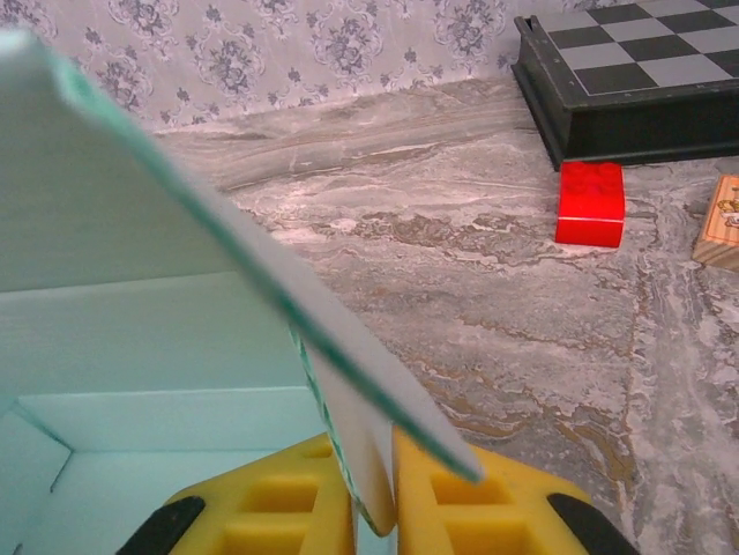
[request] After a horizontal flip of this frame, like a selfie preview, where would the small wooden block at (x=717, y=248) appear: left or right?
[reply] left
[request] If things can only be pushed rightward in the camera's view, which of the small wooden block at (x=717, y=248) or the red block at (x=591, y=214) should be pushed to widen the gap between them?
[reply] the small wooden block
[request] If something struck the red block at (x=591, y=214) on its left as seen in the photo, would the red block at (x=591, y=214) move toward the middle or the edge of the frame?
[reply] the edge
